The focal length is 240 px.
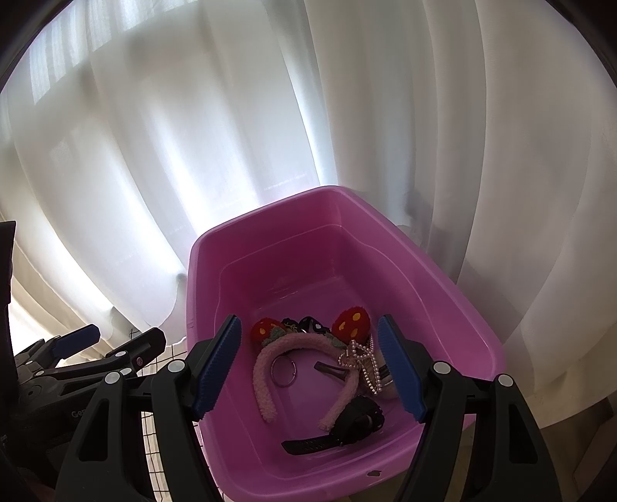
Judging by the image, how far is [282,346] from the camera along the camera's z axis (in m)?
0.332

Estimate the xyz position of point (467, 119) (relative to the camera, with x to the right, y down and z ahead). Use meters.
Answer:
(0.138, -0.124, 0.146)

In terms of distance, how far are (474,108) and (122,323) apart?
0.749m

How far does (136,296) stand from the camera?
1.085ft

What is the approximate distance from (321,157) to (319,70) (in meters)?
0.139

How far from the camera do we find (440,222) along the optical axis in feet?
0.803

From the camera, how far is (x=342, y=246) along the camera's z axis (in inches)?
15.18

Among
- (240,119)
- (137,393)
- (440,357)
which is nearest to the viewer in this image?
(137,393)

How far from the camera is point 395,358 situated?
0.087m

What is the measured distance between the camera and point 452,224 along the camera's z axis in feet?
0.759

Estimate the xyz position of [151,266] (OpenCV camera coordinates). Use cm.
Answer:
(-29.4, 0.9, 37.4)

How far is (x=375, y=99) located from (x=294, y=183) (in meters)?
0.177

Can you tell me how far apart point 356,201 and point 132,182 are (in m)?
0.304

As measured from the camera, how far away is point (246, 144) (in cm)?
30.3

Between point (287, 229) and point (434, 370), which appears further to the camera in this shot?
point (287, 229)

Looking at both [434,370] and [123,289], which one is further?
[123,289]

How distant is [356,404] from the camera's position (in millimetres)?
231

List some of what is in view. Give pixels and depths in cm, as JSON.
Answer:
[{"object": "fuzzy pink headband", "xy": [270, 355], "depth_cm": 32.7}]
